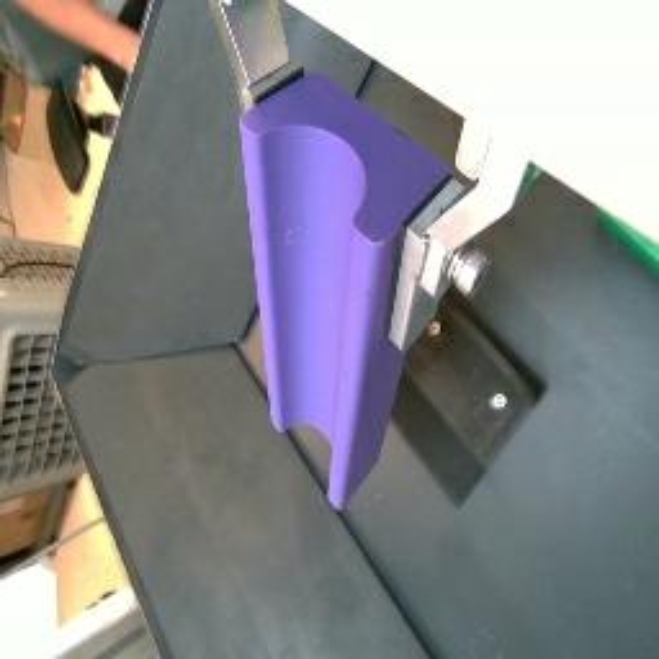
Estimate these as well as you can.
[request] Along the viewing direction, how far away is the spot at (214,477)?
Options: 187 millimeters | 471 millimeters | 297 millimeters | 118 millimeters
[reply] 471 millimeters
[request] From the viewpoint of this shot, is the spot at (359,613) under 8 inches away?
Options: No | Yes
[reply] No
